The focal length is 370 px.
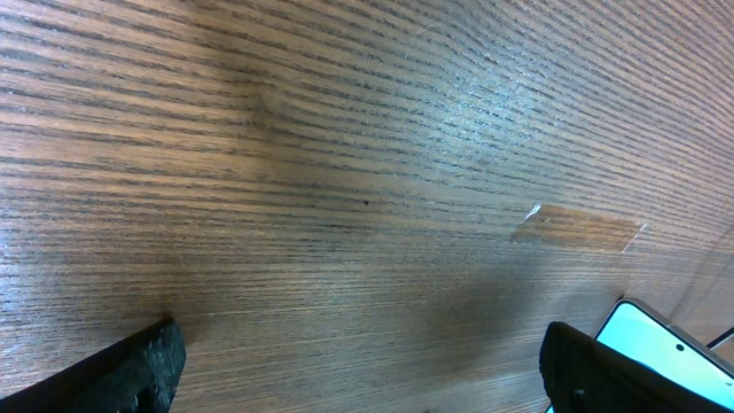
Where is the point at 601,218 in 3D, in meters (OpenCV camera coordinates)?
(0.101, 0.005, 0.160)

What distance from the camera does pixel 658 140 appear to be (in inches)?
5.83

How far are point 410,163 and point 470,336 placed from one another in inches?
3.92

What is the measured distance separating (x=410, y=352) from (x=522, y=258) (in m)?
0.059

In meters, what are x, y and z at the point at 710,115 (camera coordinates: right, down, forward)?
(0.144, -0.039, 0.155)

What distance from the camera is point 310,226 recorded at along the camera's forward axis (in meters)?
0.098

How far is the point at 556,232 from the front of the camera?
150 mm

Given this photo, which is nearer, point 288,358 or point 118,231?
point 118,231

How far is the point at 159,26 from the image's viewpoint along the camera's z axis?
6.4cm

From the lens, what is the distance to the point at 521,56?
3.90 inches

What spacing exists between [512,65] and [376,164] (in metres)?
0.045

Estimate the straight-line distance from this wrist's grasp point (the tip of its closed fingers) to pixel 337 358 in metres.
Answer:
0.043

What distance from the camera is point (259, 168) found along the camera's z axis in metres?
0.084

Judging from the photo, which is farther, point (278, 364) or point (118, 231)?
point (278, 364)

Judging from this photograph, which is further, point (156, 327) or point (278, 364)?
point (278, 364)

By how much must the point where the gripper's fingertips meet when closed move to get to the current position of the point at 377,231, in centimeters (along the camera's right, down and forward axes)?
(0.4, -2.7, 1.4)

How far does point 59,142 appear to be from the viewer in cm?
6.6

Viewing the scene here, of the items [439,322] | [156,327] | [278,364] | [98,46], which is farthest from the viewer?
[439,322]

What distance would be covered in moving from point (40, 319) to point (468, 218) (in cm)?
11.5

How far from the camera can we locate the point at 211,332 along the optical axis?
0.102 m

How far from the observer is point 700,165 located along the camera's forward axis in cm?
17.5

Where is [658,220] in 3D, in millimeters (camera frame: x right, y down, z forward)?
(147, 7, 186)

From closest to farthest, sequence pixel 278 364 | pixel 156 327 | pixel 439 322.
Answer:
pixel 156 327, pixel 278 364, pixel 439 322

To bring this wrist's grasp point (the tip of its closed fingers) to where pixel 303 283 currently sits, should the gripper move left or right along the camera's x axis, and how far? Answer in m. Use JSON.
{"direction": "left", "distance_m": 0.018}

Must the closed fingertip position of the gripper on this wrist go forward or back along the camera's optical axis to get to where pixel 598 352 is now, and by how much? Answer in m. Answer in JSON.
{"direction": "back", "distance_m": 0.021}

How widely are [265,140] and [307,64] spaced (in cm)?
1.8
